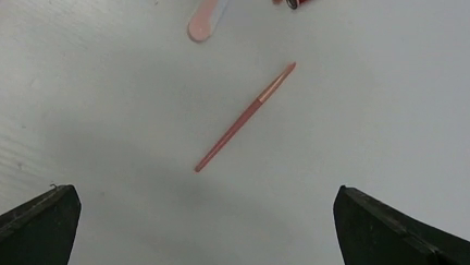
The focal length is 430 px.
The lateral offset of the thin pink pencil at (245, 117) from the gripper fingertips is 2.1 cm right.
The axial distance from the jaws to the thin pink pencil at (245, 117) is 12.9 cm.
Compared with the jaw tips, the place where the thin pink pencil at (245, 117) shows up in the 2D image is higher.
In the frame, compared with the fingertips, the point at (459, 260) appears lower.
